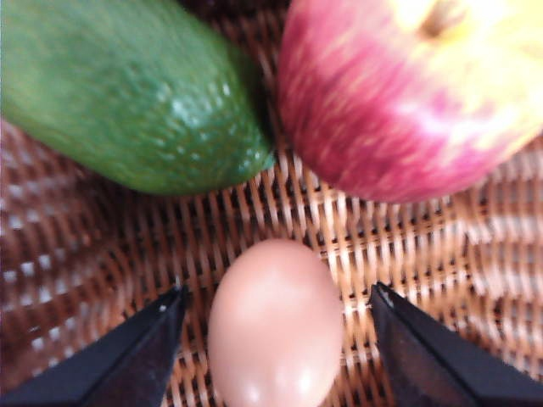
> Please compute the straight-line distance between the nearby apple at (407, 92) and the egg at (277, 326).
7.1 centimeters or so.
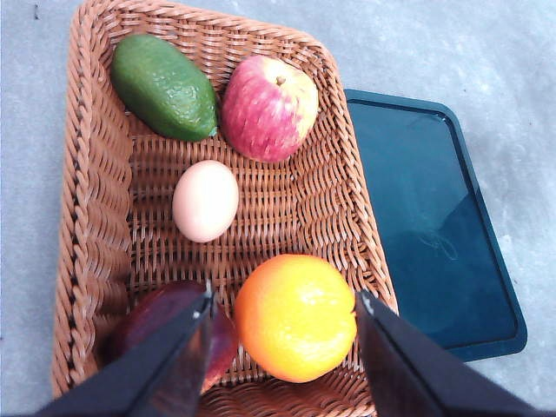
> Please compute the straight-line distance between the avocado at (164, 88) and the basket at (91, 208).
9.6 centimeters or so.
